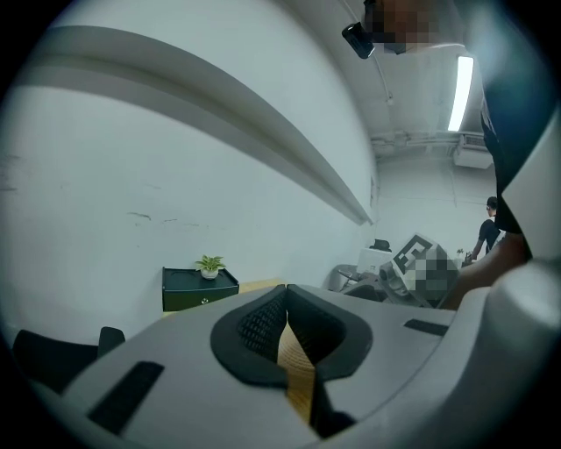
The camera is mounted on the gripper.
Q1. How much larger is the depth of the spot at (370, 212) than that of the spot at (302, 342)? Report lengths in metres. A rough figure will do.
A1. 1.92m

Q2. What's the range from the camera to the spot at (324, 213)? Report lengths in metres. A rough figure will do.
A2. 1.09m

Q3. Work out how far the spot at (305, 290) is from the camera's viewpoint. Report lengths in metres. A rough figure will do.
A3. 0.09m

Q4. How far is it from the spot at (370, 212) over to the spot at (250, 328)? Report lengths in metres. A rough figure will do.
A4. 2.46m

